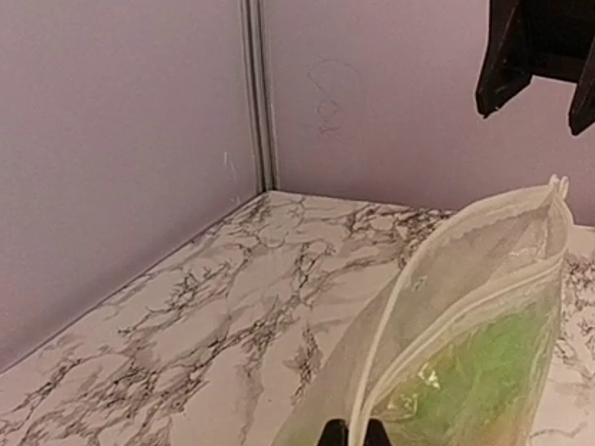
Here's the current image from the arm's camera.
- Which one is closer to the lens, the spot at (x=208, y=167) or the spot at (x=111, y=135), in this image?
- the spot at (x=111, y=135)
- The spot at (x=522, y=82) is how far from the camera?
- 258 mm
- Depth to the spot at (x=102, y=72), please.
- 590 mm
- Determine the distance from the spot at (x=281, y=397) to the spot at (x=111, y=135).
- 413 mm
- The spot at (x=235, y=396) is how far from the camera?
- 439 mm
